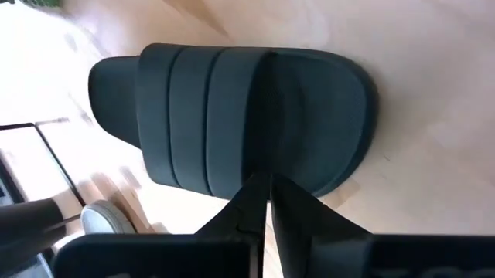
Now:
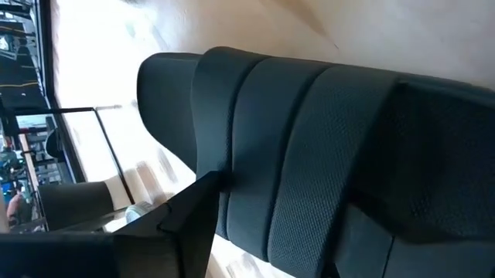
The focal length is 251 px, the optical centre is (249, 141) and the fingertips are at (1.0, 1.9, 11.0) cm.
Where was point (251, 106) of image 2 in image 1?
[177, 83]
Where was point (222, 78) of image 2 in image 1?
[158, 67]
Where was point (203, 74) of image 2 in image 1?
[144, 66]
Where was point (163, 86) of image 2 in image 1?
[110, 85]
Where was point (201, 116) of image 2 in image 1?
[144, 103]
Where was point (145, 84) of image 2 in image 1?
[96, 87]
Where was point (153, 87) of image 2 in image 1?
[104, 89]
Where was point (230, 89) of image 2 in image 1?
[165, 75]
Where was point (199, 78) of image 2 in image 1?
[141, 71]
